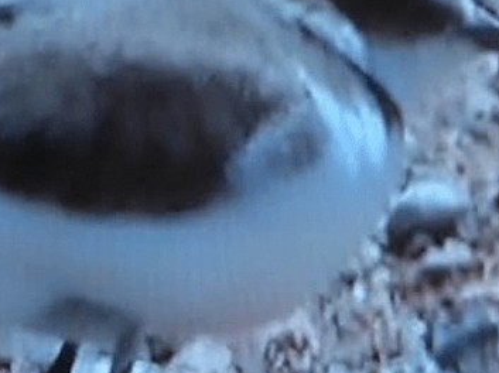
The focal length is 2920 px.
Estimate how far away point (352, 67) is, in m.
0.57
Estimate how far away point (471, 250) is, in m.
0.59
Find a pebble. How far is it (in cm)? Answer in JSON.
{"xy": [427, 212], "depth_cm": 58.1}
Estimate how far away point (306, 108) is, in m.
0.55
